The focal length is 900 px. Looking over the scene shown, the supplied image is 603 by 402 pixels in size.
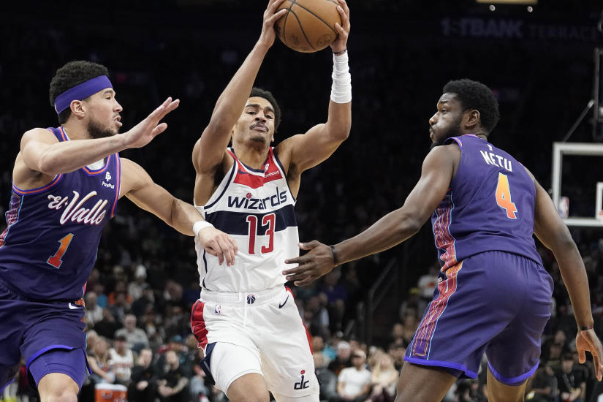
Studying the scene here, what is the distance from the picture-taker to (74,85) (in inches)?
200

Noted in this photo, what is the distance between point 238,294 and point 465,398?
7272mm

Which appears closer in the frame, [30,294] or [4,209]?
[30,294]

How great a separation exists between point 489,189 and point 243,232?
1.48 m

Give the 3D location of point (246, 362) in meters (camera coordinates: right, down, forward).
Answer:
(-0.30, 0.90, 4.97)

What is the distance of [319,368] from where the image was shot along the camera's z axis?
12.4m

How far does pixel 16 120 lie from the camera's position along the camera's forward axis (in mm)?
21006

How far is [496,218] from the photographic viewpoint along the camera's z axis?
4.60 m

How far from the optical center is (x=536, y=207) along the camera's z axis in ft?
16.3

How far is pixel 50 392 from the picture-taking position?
4.32 m

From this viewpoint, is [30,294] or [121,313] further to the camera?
[121,313]

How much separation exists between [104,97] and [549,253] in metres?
13.9

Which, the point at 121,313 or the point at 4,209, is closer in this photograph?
the point at 121,313

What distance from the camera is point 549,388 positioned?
11712 mm

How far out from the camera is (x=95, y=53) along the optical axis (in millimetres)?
22742

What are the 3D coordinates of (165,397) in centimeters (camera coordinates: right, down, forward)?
(-190, 274, 1249)

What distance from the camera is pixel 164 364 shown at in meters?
12.7

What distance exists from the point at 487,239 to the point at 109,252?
13.7 meters

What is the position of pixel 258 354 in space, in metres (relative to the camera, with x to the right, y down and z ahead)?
(-0.25, 0.88, 5.14)

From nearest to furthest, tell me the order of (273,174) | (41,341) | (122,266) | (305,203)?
(41,341)
(273,174)
(122,266)
(305,203)

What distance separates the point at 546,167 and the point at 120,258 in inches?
393

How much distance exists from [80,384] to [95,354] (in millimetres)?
8624

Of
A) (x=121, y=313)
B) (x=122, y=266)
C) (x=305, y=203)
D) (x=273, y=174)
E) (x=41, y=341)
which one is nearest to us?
(x=41, y=341)
